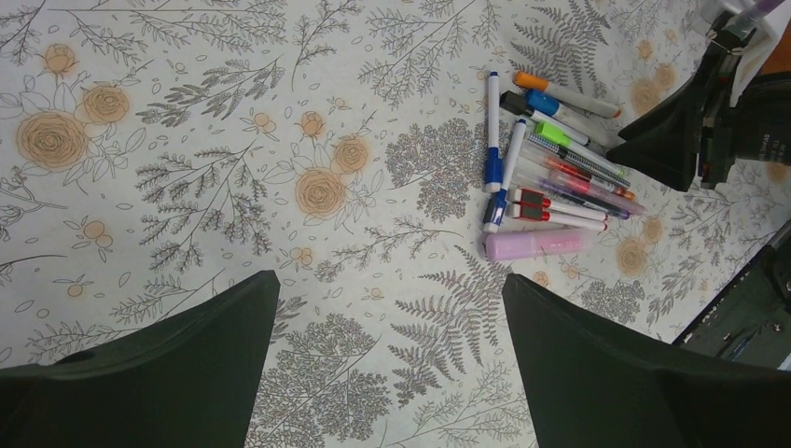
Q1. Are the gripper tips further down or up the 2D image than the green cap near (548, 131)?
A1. down

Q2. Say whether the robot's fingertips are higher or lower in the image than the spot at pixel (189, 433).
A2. higher

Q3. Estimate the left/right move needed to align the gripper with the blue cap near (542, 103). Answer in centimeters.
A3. right: 13.8 cm

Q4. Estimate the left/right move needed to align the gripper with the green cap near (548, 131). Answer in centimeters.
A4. right: 14.4 cm

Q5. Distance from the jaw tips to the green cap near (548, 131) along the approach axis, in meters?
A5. around 0.232 m

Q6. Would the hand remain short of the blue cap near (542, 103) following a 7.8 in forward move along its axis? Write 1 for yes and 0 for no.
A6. 1

